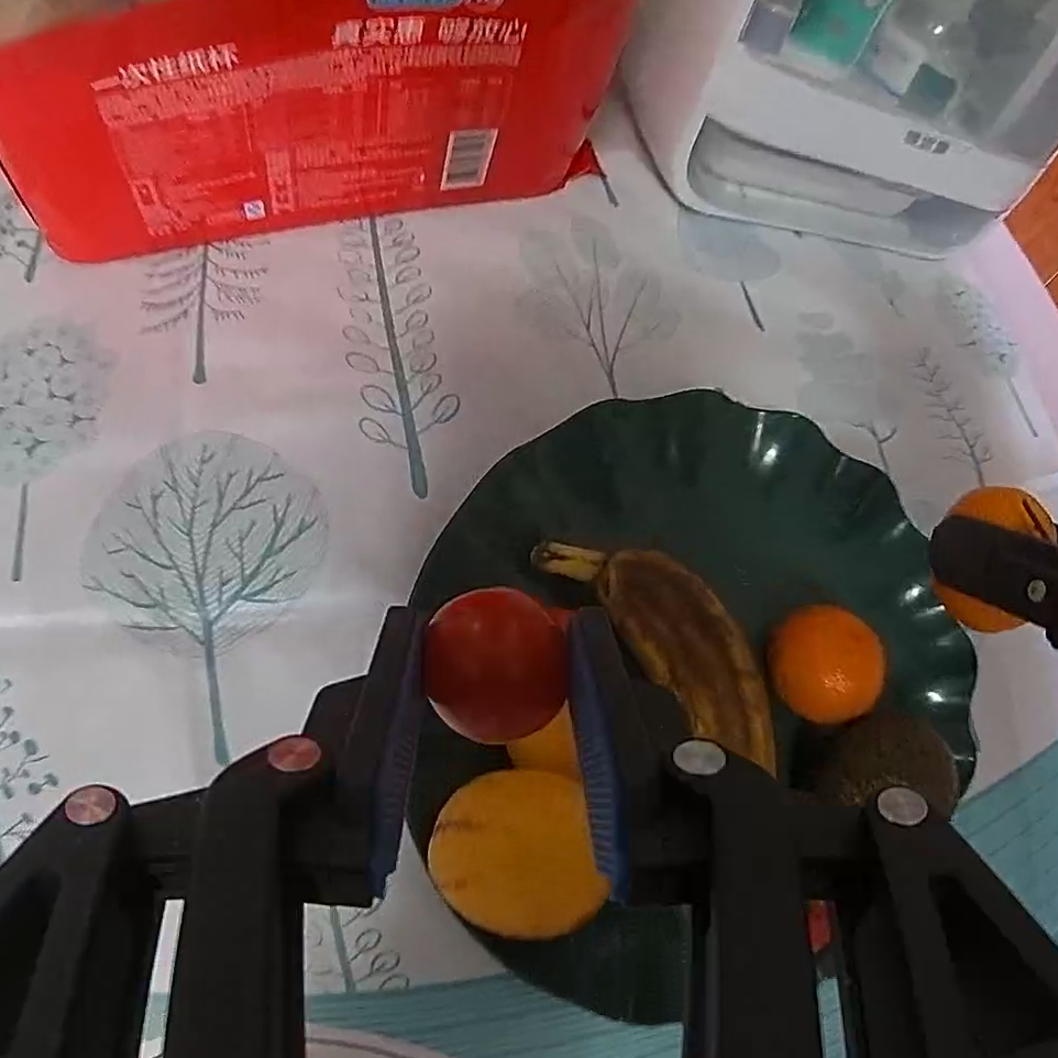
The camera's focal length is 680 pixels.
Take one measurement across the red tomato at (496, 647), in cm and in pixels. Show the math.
Actual size ~ 2.9 cm
Edge pixels: (496, 587), (496, 744)
Size in pixels = 744 - 587 = 157 px
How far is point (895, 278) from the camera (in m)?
0.36
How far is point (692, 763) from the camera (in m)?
0.07
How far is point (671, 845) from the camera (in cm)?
6.5
